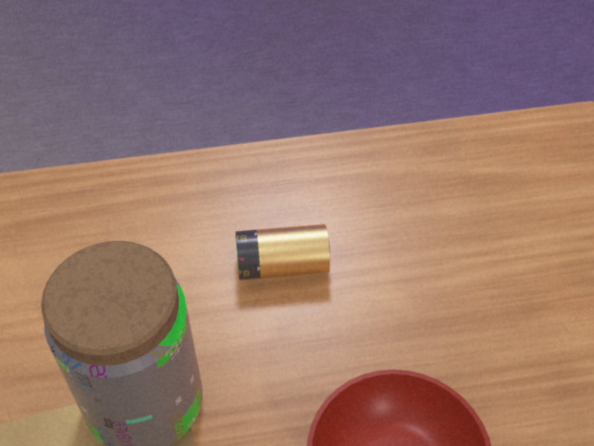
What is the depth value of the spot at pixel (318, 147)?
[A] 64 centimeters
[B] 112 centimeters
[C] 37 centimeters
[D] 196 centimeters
A
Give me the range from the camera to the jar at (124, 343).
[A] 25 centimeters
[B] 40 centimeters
B
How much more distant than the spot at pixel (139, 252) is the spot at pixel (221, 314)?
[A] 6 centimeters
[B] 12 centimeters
B
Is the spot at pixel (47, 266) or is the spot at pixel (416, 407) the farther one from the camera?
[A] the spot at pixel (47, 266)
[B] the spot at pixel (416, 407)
A
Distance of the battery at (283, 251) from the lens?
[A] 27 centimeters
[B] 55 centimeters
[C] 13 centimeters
B
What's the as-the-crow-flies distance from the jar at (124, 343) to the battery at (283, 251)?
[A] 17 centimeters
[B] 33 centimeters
A
